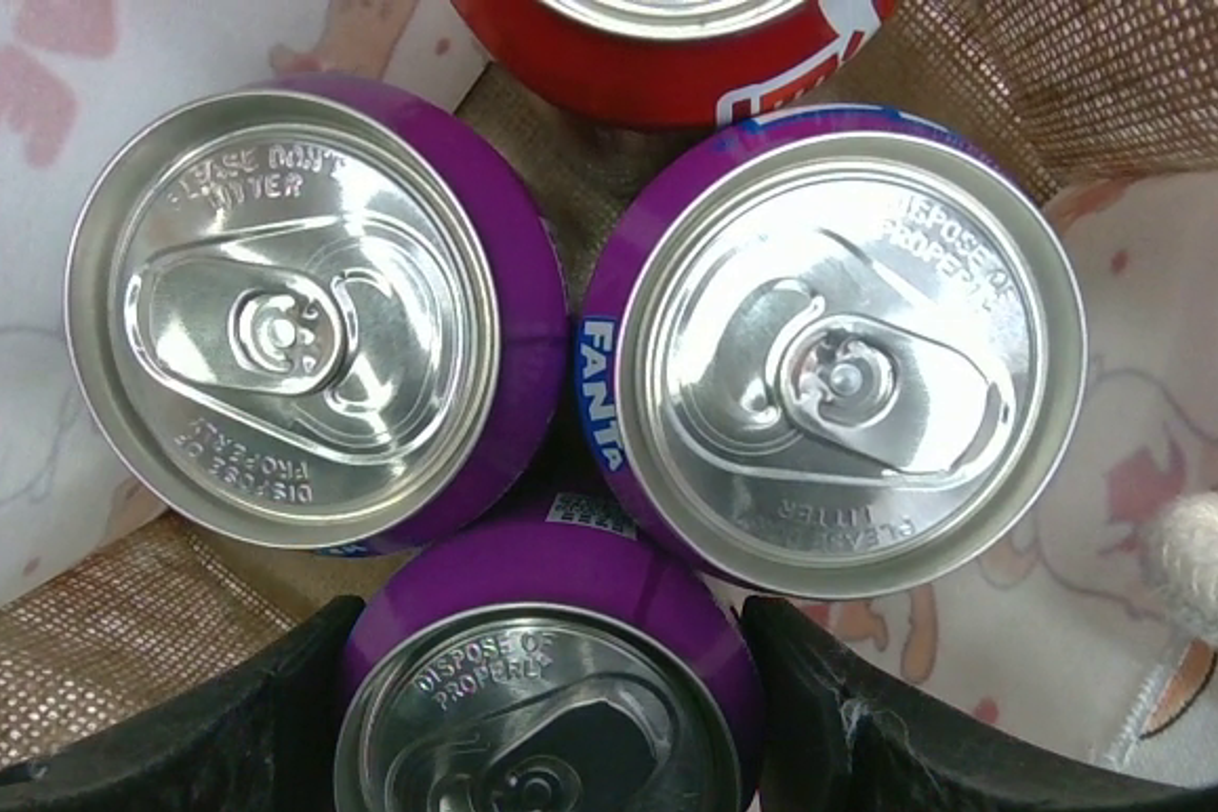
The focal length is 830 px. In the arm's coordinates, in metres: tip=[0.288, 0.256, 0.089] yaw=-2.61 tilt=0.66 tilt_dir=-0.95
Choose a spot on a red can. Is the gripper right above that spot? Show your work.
Red can: at (676, 41)
Where the gripper would land: (557, 610)
Error right in the image ≈ 0.018 m
Error up in the image ≈ 0.080 m
Image right, in the arm's axes = (cos(yaw), sin(yaw)) = (cos(-2.61), sin(-2.61)) = (-0.862, -0.507)
Image up, in the arm's axes = (-sin(yaw), cos(yaw)) = (0.507, -0.862)
Move = error right × image right + error up × image up = 0.018 × (-0.862, -0.507) + 0.080 × (0.507, -0.862) = (0.025, -0.078) m
Target = tip + move = (0.288, 0.256) + (0.025, -0.078) = (0.313, 0.178) m
Distance to move = √(0.025² + (-0.078)²) = 0.082 m
Lined up (within 0.02 m)? 0.082 ≥ 0.02, so no
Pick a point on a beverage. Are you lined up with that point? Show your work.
Beverage: at (541, 792)
Where the gripper would land: (557, 610)
Error right in the image ≈ 0.002 m
Error up in the image ≈ -0.008 m
Image right, in the arm's axes = (cos(yaw), sin(yaw)) = (cos(-2.61), sin(-2.61)) = (-0.862, -0.507)
Image up, in the arm's axes = (-sin(yaw), cos(yaw)) = (0.507, -0.862)
Move = error right × image right + error up × image up = 0.002 × (-0.862, -0.507) + (-0.008) × (0.507, -0.862) = (-0.006, 0.006) m
Target = tip + move = (0.288, 0.256) + (-0.006, 0.006) = (0.282, 0.262) m
Distance to move = √((-0.006)² + 0.006²) = 0.008 m
Lined up (within 0.02 m)? 0.008 < 0.02, so yes
